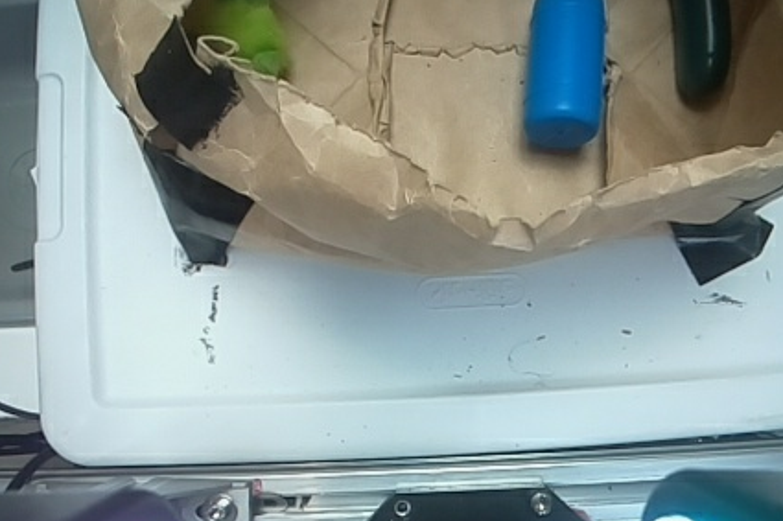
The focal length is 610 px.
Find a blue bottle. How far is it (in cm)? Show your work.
Pixel: (566, 43)
Edge pixels: (531, 31), (605, 35)
Size in the image = √((605 - 531)² + (35 - 31)²) = 74 px
Actual size ≈ 3.2 cm
Distance = focal length × actual size / size in the image = 610 × 3.2 / 74 = 26.4 cm
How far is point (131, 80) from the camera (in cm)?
16.9
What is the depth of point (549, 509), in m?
0.253
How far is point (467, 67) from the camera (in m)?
0.282
